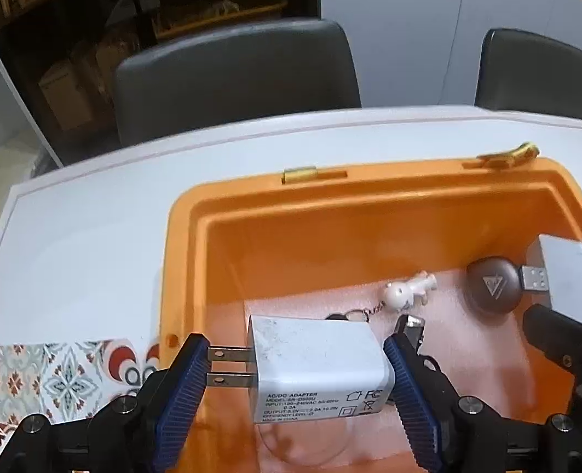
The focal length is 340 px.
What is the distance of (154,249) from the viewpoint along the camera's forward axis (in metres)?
0.358

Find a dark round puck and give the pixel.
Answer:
[493, 287]

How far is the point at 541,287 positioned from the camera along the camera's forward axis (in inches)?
4.59

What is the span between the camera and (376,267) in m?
0.278

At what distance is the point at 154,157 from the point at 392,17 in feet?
2.194

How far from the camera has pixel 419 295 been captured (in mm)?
273

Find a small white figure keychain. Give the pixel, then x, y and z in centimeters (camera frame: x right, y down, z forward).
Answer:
(410, 290), at (10.2, 4.5, 27.2)

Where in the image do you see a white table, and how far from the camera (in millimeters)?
(82, 238), 376 millimeters

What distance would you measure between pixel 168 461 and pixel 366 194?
18.1 centimetres

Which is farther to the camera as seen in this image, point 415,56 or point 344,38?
point 415,56

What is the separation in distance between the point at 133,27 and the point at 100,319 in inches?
36.06

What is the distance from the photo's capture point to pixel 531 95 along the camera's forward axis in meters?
0.468

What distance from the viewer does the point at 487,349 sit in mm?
260

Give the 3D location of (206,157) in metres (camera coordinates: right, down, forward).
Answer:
(-0.114, -0.107, 0.437)

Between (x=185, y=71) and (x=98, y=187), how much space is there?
21.1cm

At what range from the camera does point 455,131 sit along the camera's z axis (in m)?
0.446

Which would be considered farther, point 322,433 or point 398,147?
point 398,147

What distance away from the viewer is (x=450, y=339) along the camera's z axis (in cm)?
27.1

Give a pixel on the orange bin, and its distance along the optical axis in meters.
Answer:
[191, 265], 0.181 meters

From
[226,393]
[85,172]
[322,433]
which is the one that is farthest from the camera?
[85,172]

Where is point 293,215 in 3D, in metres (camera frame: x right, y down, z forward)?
(0.001, -0.013, 0.209)
